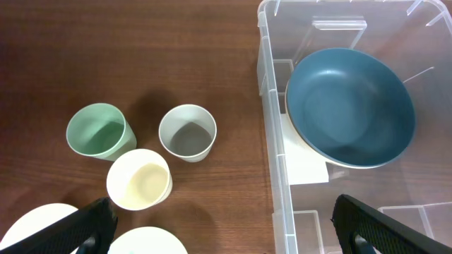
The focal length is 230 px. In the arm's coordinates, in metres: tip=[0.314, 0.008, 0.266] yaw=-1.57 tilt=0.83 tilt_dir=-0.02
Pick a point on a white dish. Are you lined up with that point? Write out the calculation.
White dish: pixel (146, 240)
Going straight down, the gripper lands at: (221, 215)
Gap right in the image ≈ -0.103 m
Gap up in the image ≈ -0.034 m
Image right, in the arm's axes = (cos(yaw), sin(yaw)) = (cos(-1.57), sin(-1.57)) = (0.001, -1.000)
Image up, in the arm's axes = (-sin(yaw), cos(yaw)) = (1.000, 0.001)
Move = gap right × image right + gap up × image up = -0.103 × (0.001, -1.000) + (-0.034) × (1.000, 0.001) = (-0.034, 0.103) m
Goal = tip + move = (0.314, 0.008) + (-0.034, 0.103) = (0.280, 0.111) m
Length of the move = √((-0.034)² + 0.103²) = 0.108 m
Lined up (within 0.02 m)? 0.108 ≥ 0.02, so no
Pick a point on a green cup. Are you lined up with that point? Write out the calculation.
Green cup: pixel (101, 138)
Going straight down, the gripper lands at: (221, 215)
Gap right in the image ≈ -0.196 m
Gap up in the image ≈ 0.113 m
Image right, in the arm's axes = (cos(yaw), sin(yaw)) = (cos(-1.57), sin(-1.57)) = (0.001, -1.000)
Image up, in the arm's axes = (-sin(yaw), cos(yaw)) = (1.000, 0.001)
Move = gap right × image right + gap up × image up = -0.196 × (0.001, -1.000) + 0.113 × (1.000, 0.001) = (0.113, 0.196) m
Goal = tip + move = (0.314, 0.008) + (0.113, 0.196) = (0.427, 0.204) m
Length of the move = √(0.113² + 0.196²) = 0.226 m
Lined up (within 0.02 m)? 0.226 ≥ 0.02, so no
